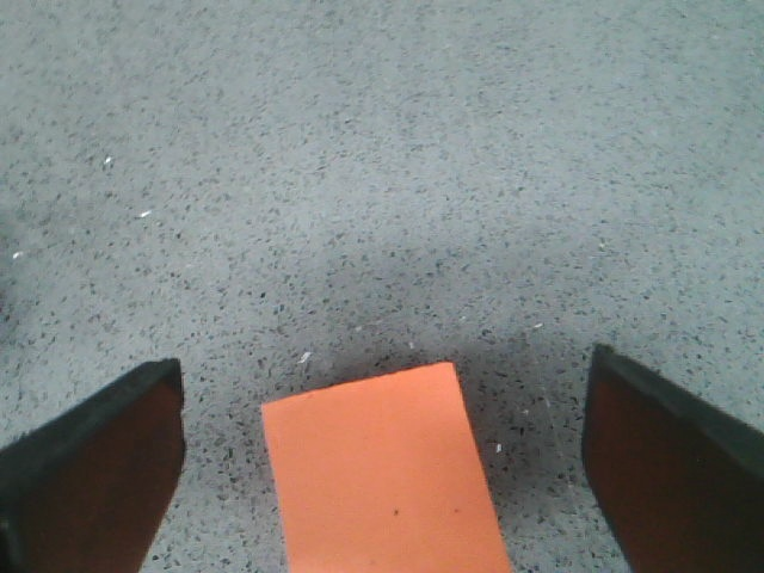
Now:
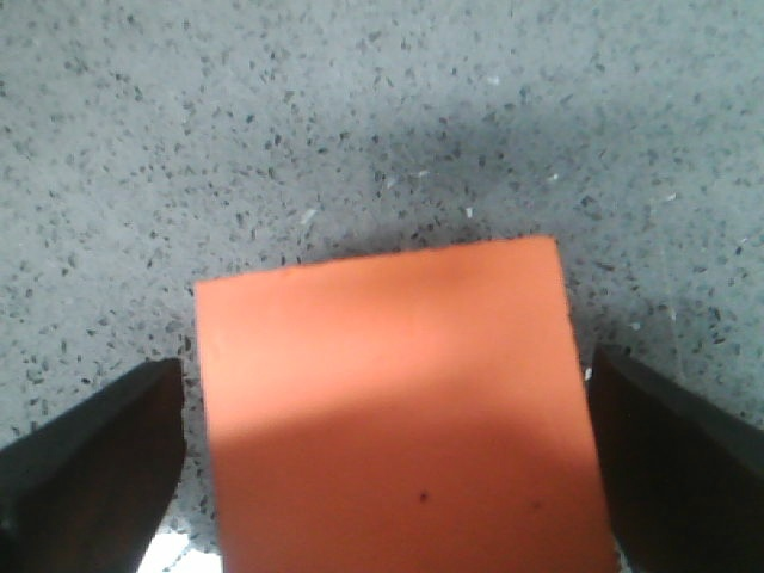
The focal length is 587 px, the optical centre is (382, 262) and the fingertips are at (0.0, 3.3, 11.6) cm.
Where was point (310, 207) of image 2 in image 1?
[307, 350]
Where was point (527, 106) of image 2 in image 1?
[441, 274]
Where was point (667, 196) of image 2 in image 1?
[535, 325]
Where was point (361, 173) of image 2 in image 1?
[338, 325]
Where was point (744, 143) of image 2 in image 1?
[579, 288]
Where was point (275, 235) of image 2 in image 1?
[284, 372]
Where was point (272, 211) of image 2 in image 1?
[282, 356]
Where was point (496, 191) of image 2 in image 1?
[427, 330]
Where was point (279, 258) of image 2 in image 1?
[289, 387]
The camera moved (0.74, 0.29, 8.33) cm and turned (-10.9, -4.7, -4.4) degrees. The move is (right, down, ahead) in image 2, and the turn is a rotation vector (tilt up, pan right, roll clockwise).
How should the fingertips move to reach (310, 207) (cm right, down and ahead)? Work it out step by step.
Match in image 1: (307, 350)
Lens distortion: small
Without the rotation = (307, 350) rotated by (10.9, 4.7, 4.4) degrees = (354, 233)
Parallax in x = 354 - 310 = 44 px
Pixels from centre = 354 - 382 = -28 px
Depth = (focal length × move right - pixels from centre × move ahead) / parallax = (587 × 0.74 - (-28) × 8.33) / 44 = (434.38 - (-233.24)) / 44 = 667.62 / 44 = 15.2 cm
Right of the camera = (x - centre x) × depth / focal length = (310 - 382) × 15.2 / 587 = -1.9 cm
Down from the camera = (y - centre y) × depth / focal length = (207 - 262) × 15.2 / 587 = -1.4 cm
Offset = (right, down, depth) - fingertips = (-1.9, -1.4, 15.2) - (0.0, 3.3, 11.6) = (-1.9, -4.7, 3.6) cm
Would closing now pinch that exact spot? no
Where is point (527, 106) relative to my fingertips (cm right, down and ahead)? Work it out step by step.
Match in image 1: (441, 274)
Lens distortion: small
Without the rotation = (441, 274) rotated by (10.9, 4.7, 4.4) degrees = (495, 167)
Parallax in y = 167 - 106 = 61 px
Pixels from centre = 167 - 262 = -95 px
Depth = (focal length × move down - pixels from centre × move ahead) / parallax = (587 × 0.29 - (-95) × 8.33) / 61 = (170.23 - (-791.35)) / 61 = 961.58 / 61 = 15.8 cm
Right of the camera = (x - centre x) × depth / focal length = (527 - 382) × 15.8 / 587 = 3.9 cm
Down from the camera = (y - centre y) × depth / focal length = (106 - 262) × 15.8 / 587 = -4.2 cm
Offset = (right, down, depth) - fingertips = (3.9, -4.2, 15.8) - (0.0, 3.3, 11.6) = (3.9, -7.5, 4.2) cm
Would closing now pinch that exact spot? no
